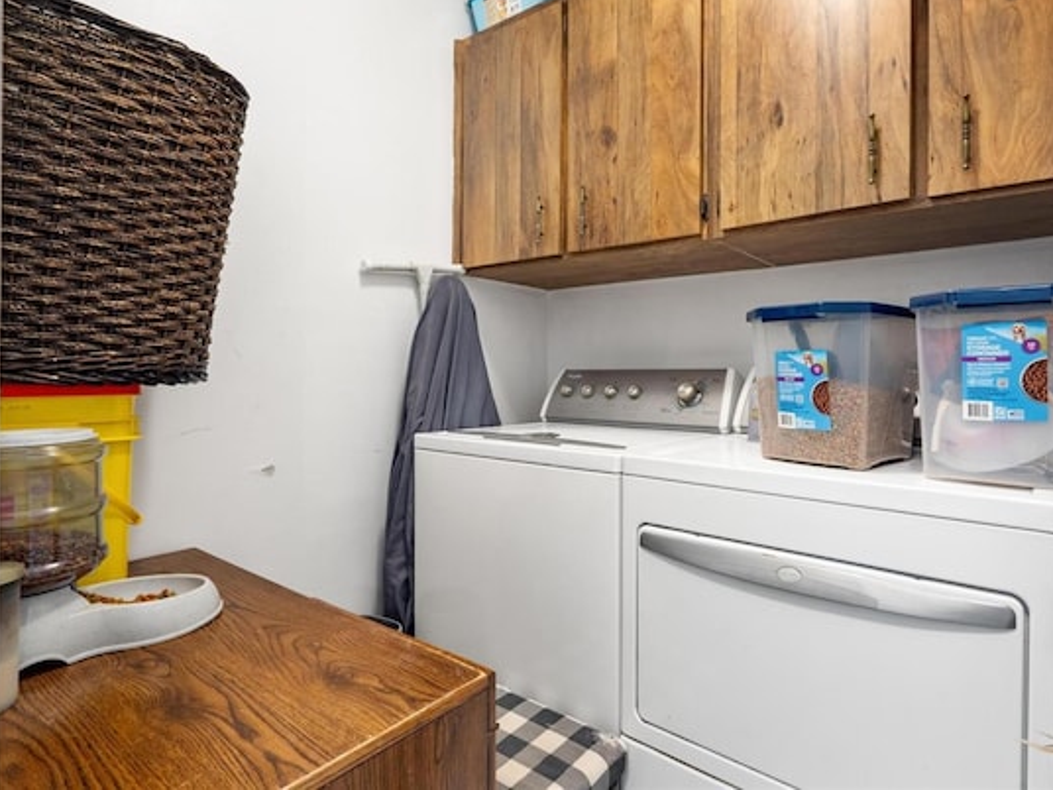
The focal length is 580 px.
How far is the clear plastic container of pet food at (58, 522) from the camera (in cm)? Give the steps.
Opposite edges: (51, 429), (53, 591)
Physical span ≈ 20.4 cm
Span in the image = √((53 − 51)² + (591 − 429)²) = 162 px
Depth = focal length × physical span ÷ span in the image = 580 × 20.4 ÷ 162 = 73.0 cm
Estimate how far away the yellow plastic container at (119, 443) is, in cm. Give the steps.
Opposite edges: (86, 385), (86, 582)
Physical span ≈ 31.3 cm
Span in the image = 582 − 385 = 197 px
Depth = focal length × physical span ÷ span in the image = 580 × 31.3 ÷ 197 = 92.2 cm
